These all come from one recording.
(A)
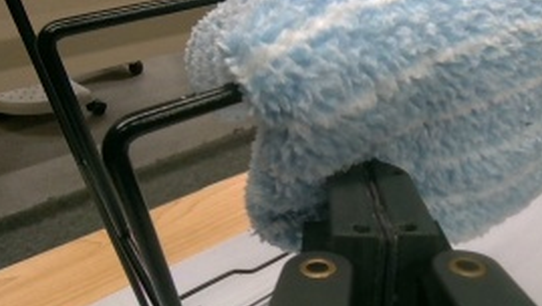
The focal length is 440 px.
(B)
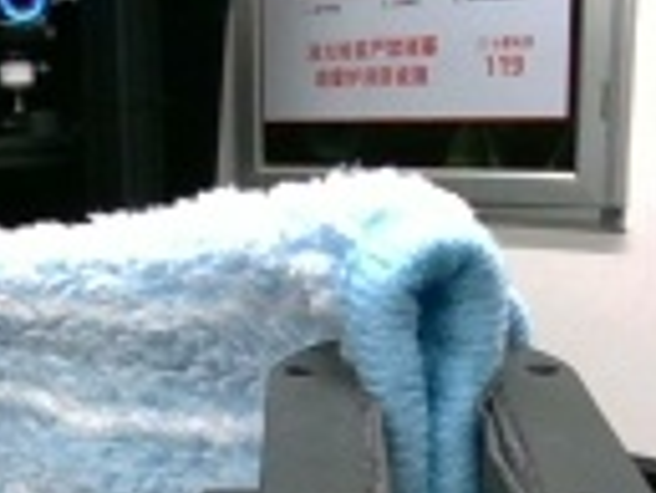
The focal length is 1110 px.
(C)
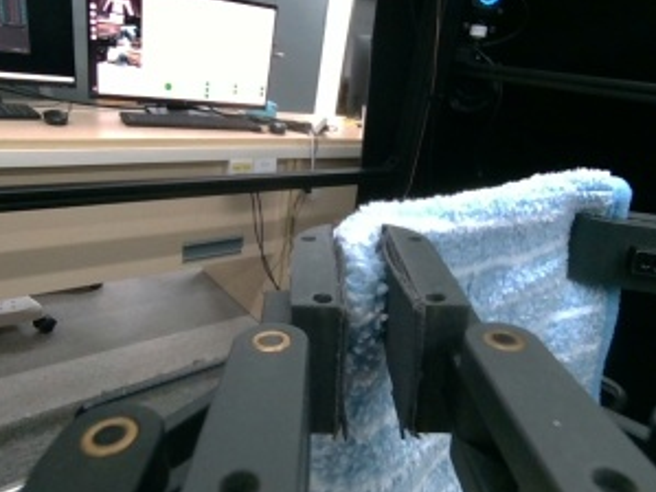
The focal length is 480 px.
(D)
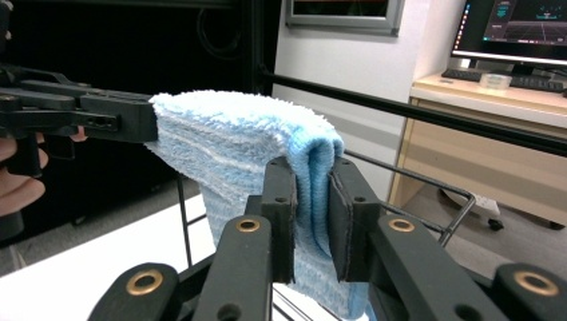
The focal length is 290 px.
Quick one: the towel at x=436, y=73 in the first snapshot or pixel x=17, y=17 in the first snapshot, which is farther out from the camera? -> Pixel x=17, y=17 in the first snapshot.
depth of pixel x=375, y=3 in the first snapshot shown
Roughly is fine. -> 4 inches.
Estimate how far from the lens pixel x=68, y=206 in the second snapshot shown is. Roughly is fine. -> 63 inches.
